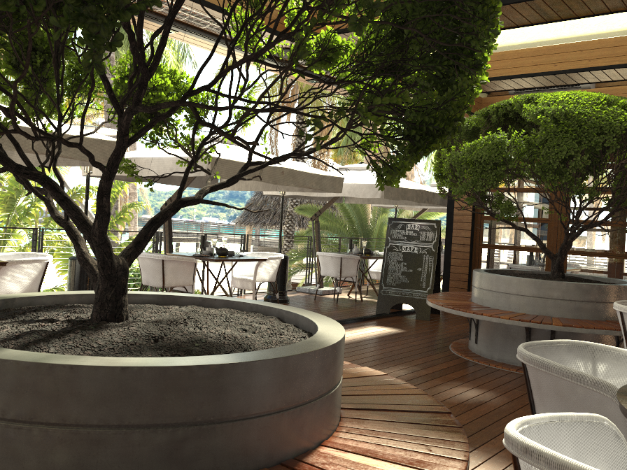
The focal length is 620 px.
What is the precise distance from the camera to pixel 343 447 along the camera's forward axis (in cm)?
207

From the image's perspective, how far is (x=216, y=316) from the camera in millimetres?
2691

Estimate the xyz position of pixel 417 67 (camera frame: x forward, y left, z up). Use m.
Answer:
(2.28, -0.38, 0.62)

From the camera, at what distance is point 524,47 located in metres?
8.64

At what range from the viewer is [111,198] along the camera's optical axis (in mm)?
13787

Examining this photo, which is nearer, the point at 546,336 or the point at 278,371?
the point at 278,371

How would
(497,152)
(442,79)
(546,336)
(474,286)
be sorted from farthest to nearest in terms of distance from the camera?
(474,286), (546,336), (497,152), (442,79)

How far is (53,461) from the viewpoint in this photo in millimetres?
1641

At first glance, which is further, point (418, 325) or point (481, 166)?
point (418, 325)

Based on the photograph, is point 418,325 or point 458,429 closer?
point 458,429

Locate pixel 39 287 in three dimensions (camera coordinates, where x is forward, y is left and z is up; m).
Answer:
(5.85, 2.60, -0.49)

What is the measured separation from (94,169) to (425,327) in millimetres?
4580

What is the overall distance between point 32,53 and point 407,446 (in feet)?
8.56

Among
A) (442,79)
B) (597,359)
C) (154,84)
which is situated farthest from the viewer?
(154,84)

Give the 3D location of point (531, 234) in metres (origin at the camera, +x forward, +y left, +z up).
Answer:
(6.35, -2.21, 0.00)

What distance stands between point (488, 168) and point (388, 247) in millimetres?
3666

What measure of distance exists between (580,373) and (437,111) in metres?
1.12

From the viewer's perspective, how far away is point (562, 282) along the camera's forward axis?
226 inches

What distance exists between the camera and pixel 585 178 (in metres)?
7.16

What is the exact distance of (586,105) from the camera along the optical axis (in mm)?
5396

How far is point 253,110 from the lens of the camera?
1.53 m

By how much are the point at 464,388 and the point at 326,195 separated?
5.04 meters

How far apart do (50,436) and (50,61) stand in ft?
7.20
